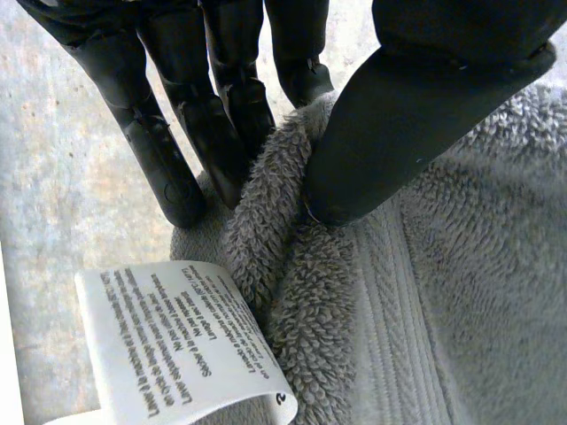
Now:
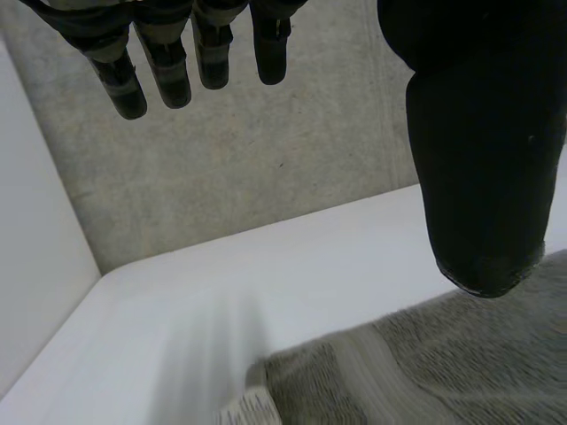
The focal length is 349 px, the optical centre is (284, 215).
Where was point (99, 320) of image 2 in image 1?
out of view
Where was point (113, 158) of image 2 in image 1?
[69, 315]
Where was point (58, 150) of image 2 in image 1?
[17, 304]
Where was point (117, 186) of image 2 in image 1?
[66, 341]
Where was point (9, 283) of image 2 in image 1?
out of view
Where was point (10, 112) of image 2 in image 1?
out of view
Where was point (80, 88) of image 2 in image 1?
[53, 253]
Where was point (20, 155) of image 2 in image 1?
out of view
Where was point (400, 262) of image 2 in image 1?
out of view
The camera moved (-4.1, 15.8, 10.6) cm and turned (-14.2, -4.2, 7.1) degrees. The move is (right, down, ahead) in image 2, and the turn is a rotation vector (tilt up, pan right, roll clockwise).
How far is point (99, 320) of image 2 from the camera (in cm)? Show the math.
Match in image 1: out of view, so can't triangulate
Estimated depth ≈ 44.1 cm
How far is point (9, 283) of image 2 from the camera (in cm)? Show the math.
Match in image 1: out of view, so can't triangulate
Estimated depth ≈ 39.0 cm
